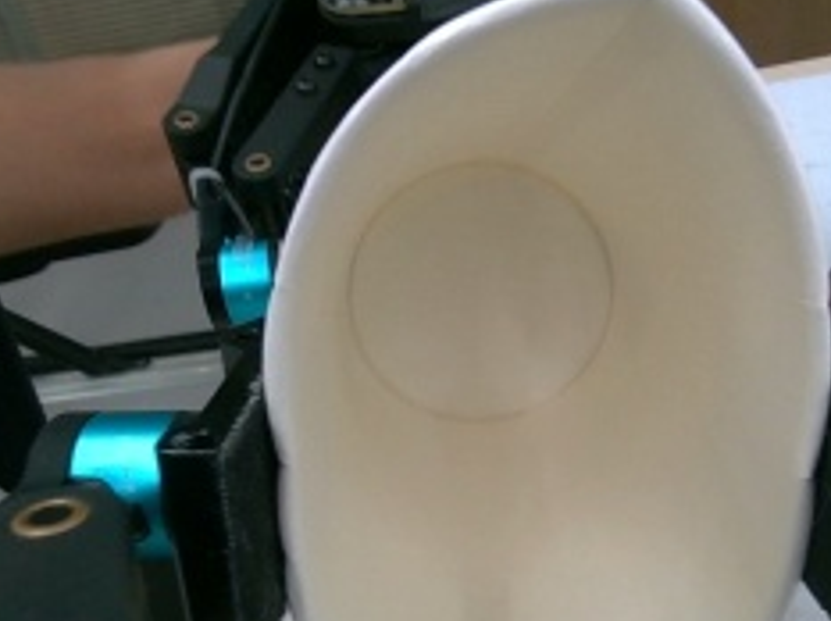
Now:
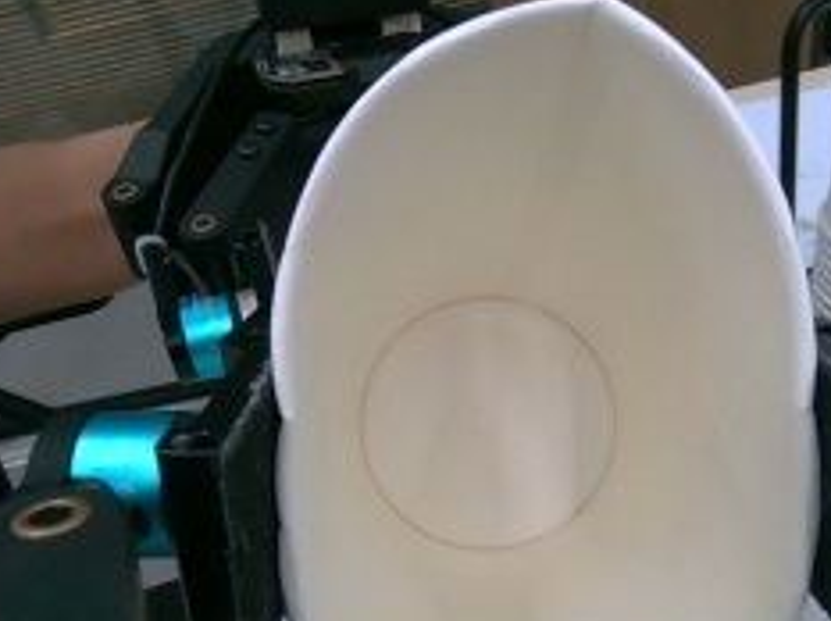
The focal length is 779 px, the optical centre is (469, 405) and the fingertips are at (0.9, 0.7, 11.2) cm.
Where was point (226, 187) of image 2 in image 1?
[282, 124]
